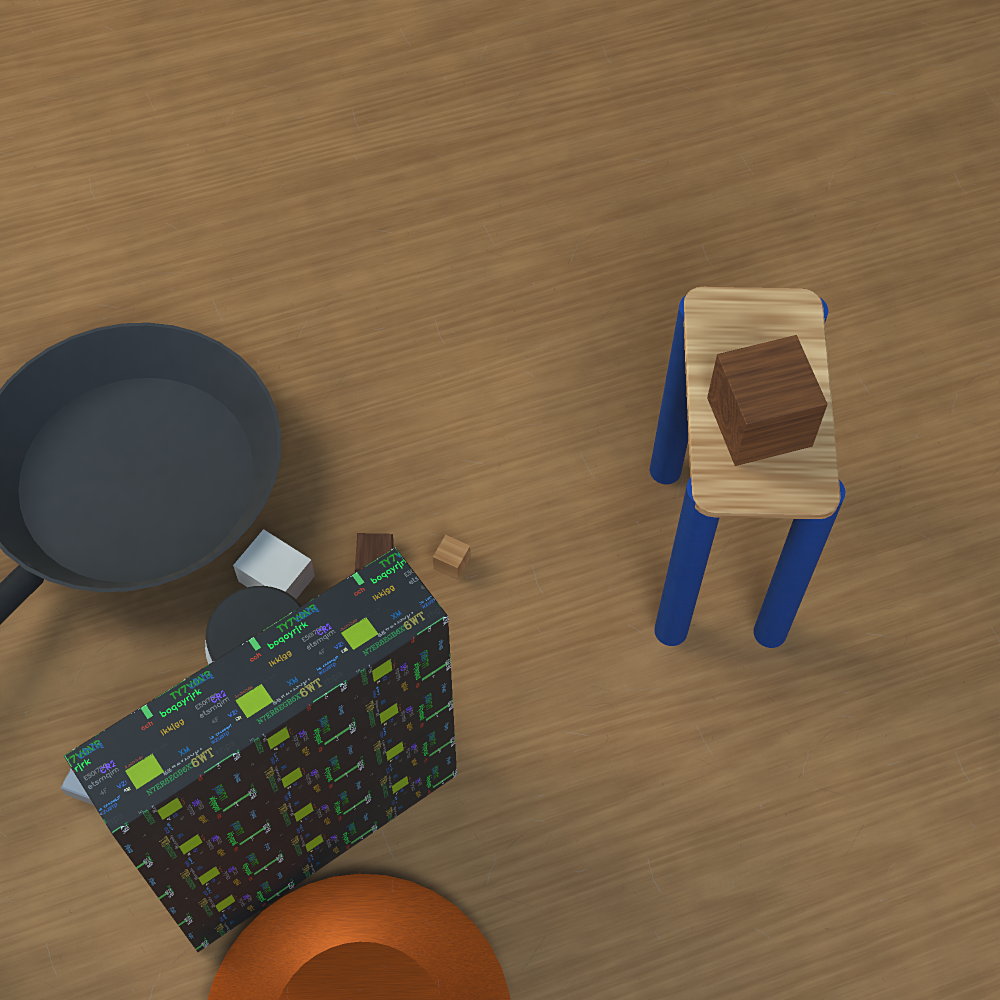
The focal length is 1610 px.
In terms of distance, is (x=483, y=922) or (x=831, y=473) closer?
(x=831, y=473)

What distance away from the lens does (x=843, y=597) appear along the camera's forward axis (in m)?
1.243

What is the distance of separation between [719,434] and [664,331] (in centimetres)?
32.8

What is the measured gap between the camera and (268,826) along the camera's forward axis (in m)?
1.005

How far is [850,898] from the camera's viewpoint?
1135 millimetres

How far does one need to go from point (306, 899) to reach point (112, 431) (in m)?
0.421

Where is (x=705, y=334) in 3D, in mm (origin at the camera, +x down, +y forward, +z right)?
(-111, 1082, 138)

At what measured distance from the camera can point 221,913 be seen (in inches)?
42.51

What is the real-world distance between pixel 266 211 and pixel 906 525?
609 mm

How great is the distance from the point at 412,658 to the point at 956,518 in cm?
53.9

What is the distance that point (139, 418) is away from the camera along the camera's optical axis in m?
1.310

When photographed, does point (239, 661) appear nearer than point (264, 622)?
Yes

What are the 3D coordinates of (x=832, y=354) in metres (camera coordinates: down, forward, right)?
(-0.122, 1.348, 0.278)

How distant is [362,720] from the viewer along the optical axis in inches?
37.97

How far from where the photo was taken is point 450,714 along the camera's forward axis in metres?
1.058

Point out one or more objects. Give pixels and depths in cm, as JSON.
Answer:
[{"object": "box", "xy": [281, 750], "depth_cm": 92.0}, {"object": "block", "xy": [274, 565], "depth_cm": 122.1}]

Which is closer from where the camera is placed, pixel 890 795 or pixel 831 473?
pixel 831 473

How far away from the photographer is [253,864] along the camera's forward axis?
3.423ft
